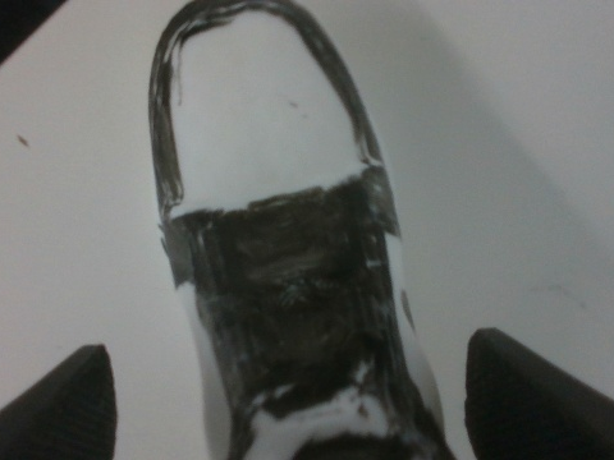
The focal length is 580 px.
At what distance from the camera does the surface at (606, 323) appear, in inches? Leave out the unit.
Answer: 6.2
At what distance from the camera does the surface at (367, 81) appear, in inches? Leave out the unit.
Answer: 5.8
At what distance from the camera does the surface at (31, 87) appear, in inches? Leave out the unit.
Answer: 5.6
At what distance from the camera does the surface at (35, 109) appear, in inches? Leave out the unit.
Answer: 5.6
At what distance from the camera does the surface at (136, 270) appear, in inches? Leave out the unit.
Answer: 5.8
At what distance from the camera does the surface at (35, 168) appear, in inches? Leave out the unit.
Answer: 5.6
